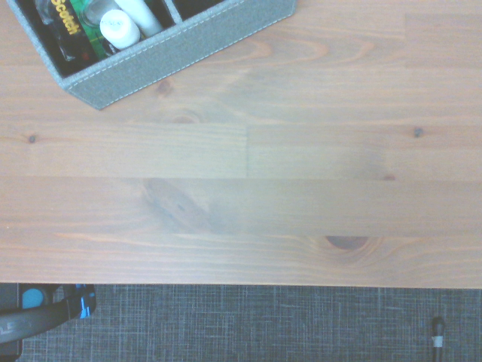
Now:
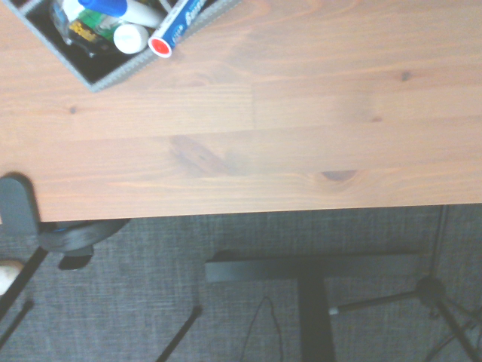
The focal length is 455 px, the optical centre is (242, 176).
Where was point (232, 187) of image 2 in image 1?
[214, 249]
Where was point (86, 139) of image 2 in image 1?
[41, 176]
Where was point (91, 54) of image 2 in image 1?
[68, 58]
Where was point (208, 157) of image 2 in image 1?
[188, 209]
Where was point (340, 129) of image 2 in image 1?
[346, 185]
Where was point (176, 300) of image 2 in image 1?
out of view
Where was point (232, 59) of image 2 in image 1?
[228, 97]
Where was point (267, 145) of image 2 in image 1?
[261, 198]
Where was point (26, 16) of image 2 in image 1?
out of view
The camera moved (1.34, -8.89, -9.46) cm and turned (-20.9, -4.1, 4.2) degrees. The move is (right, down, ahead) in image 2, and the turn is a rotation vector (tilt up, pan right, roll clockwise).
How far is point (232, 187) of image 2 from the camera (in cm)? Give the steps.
Match in image 1: (214, 249)
Lens distortion: small
Without the rotation = (214, 249) rotated by (20.9, 4.1, -4.2) degrees = (246, 82)
Parallax in y = 82 - 187 = -105 px
Pixels from centre = 82 - 176 = -94 px
Depth = (focal length * move down - pixels from centre * move ahead) / parallax = (455 * (-8.89) - (-94) * (-9.46)) / (-105) = (-4044.95 - 889.24) / (-105) = -4934.19 / (-105) = 47.0 cm
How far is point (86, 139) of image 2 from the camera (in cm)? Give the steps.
Match in image 1: (41, 176)
Lens distortion: small
Without the rotation = (41, 176) rotated by (20.9, 4.1, -4.2) degrees = (62, 20)
Parallax in y = 20 - 139 = -119 px
Pixels from centre = 20 - 176 = -156 px
Depth = (focal length * move down - pixels from centre * move ahead) / parallax = (455 * (-8.89) - (-156) * (-9.46)) / (-119) = (-4044.95 - 1475.76) / (-119) = -5520.71 / (-119) = 46.4 cm
